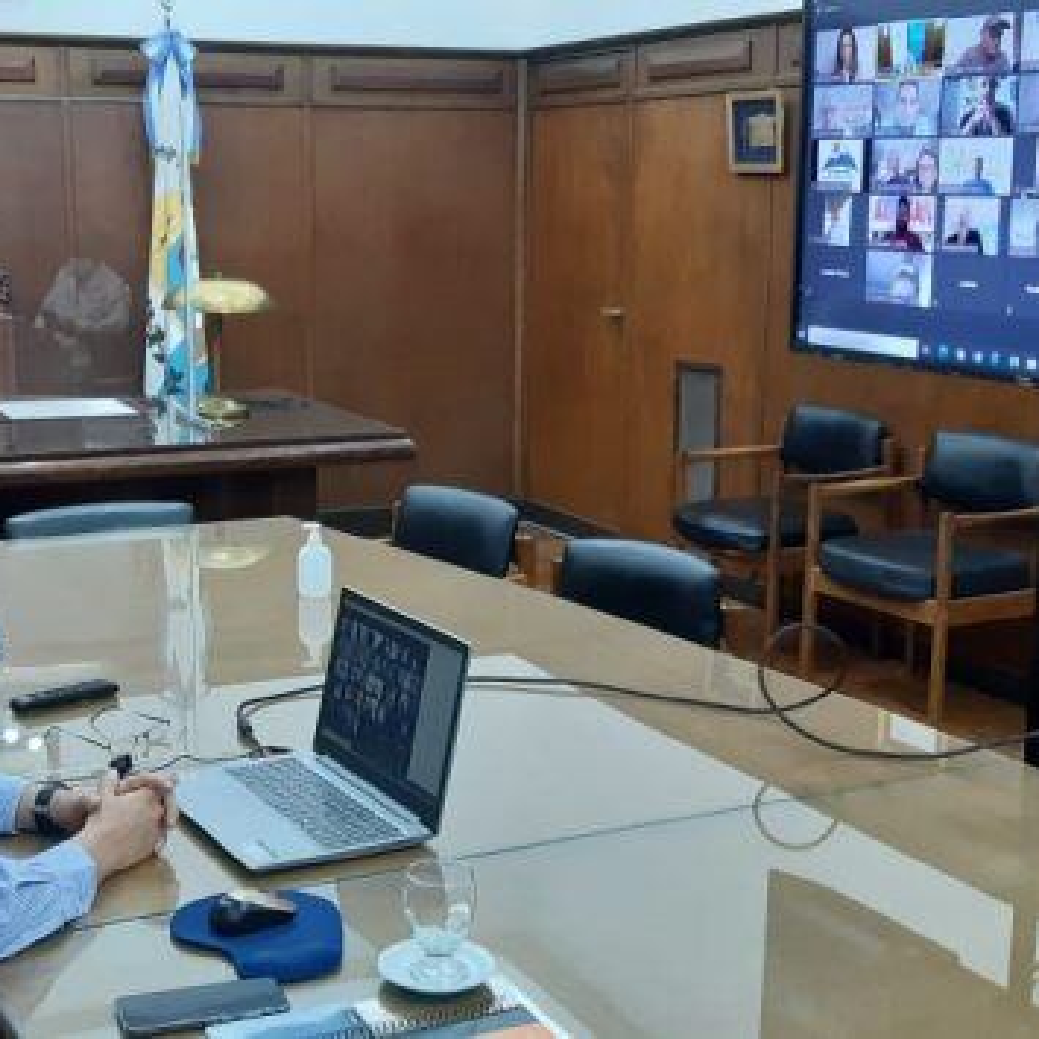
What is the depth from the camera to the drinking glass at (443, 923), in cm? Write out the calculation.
Opposite edges: (448, 860), (450, 988)
True span across the line of sight ≈ 12.5 cm
Span in pixels = √((450 − 448)² + (988 − 860)²) = 128 px
Focal length ≈ 1700 px
Distance = focal length × true span / span in pixels = 1700 × 12.5 / 128 = 166.0 cm
